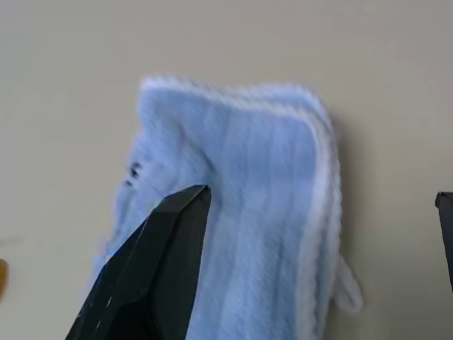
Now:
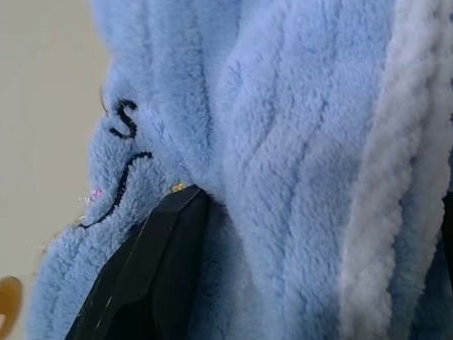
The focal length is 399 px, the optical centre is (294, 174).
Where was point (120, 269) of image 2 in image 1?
on the gripper
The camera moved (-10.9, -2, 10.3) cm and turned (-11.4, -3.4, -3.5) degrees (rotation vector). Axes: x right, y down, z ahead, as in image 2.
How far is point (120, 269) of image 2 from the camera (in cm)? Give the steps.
Same point in image 1: it moves with the camera, so can't triangulate
Estimated depth ~ 7.9 cm
